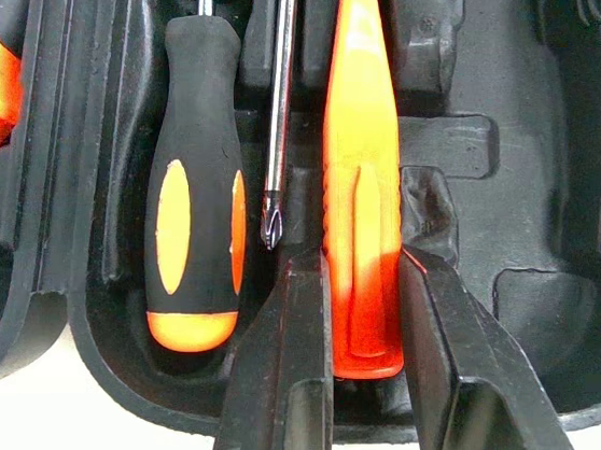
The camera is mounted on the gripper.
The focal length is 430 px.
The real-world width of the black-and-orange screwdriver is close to 2.1 cm.
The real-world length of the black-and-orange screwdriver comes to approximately 7.9 cm.
